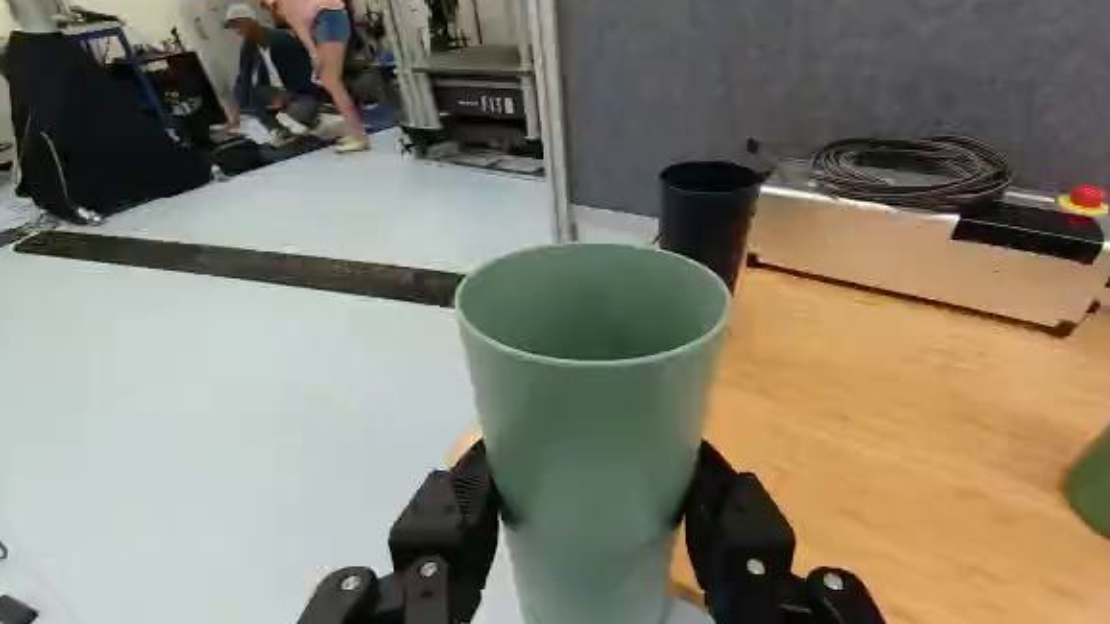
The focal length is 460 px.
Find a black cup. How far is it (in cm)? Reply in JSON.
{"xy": [705, 229], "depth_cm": 39.2}
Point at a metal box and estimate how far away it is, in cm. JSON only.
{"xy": [884, 256], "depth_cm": 51.4}
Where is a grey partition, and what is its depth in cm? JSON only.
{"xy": [830, 43], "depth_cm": 58.9}
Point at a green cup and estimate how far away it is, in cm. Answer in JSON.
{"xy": [594, 465], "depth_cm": 11.9}
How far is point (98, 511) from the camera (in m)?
1.17
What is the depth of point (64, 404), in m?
1.51
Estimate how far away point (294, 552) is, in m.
1.07
